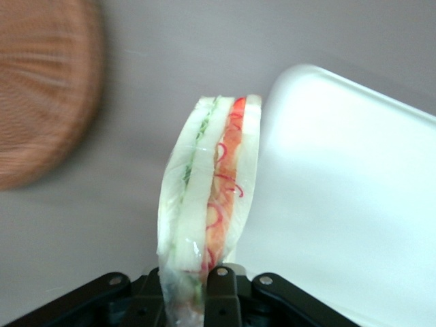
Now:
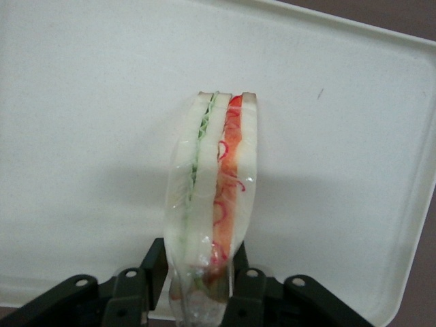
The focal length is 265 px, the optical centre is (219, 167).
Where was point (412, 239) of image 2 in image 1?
out of view
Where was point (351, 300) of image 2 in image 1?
out of view
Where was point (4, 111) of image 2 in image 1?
[261, 163]
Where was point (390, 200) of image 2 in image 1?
out of view
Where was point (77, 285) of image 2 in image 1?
on the gripper
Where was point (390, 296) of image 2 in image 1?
out of view
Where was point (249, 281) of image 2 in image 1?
on the gripper
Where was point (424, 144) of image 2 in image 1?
out of view
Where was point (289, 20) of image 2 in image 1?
out of view
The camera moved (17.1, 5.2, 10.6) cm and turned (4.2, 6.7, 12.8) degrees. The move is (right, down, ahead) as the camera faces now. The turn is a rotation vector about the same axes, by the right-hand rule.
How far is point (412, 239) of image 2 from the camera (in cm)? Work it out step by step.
Match in image 1: out of view, so can't triangulate
Estimated depth ≈ 24.4 cm
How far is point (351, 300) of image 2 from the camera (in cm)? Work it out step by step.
Match in image 1: out of view, so can't triangulate
Estimated depth ≈ 24.8 cm
